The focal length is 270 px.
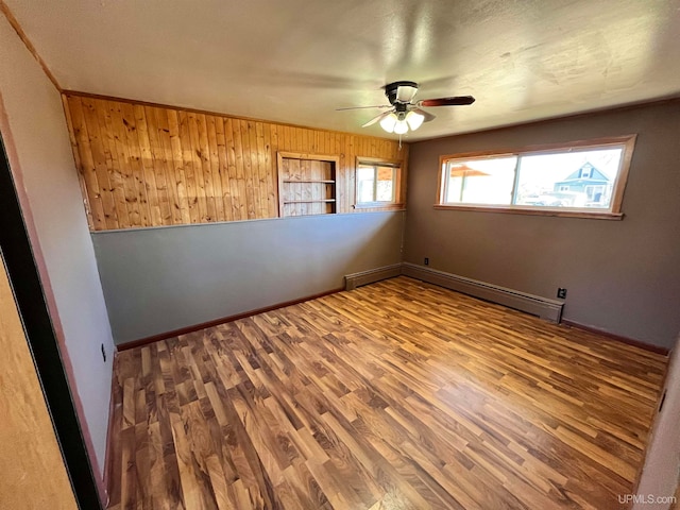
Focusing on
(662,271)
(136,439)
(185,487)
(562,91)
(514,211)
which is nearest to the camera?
(185,487)

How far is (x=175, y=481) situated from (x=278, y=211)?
2.70m

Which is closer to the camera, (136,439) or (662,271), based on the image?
(136,439)

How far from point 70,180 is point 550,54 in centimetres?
334

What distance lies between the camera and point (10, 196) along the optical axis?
3.07 feet

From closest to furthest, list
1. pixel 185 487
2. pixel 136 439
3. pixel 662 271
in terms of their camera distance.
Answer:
1. pixel 185 487
2. pixel 136 439
3. pixel 662 271

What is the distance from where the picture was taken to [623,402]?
204cm

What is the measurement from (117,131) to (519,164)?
174 inches

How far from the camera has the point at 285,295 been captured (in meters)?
3.76

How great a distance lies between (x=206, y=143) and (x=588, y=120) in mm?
4033

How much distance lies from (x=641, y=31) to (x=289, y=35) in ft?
5.78

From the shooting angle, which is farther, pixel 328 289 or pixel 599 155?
pixel 328 289

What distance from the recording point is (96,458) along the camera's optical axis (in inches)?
51.8

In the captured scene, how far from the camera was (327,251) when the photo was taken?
4070 millimetres

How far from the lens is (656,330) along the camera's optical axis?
2662 mm

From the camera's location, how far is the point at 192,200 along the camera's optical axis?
2887mm

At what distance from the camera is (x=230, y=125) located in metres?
2.96

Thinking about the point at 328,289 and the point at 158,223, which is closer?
the point at 158,223

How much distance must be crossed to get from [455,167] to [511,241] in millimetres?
1434

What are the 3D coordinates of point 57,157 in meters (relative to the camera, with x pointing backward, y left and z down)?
(-1.74, 1.82, -0.63)

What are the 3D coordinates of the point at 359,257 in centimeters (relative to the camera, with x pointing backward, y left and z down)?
(-450, -33, 4)

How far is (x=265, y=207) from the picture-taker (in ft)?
11.1

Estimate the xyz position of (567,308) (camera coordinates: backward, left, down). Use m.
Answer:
(-3.20, -2.70, 0.64)
